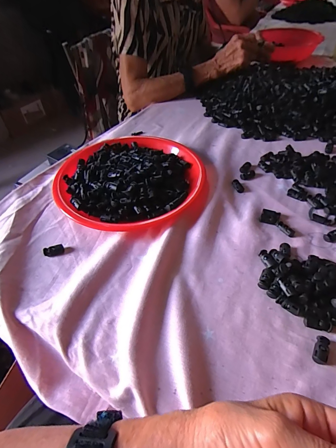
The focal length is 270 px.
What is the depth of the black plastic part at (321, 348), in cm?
28.3
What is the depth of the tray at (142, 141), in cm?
48.7
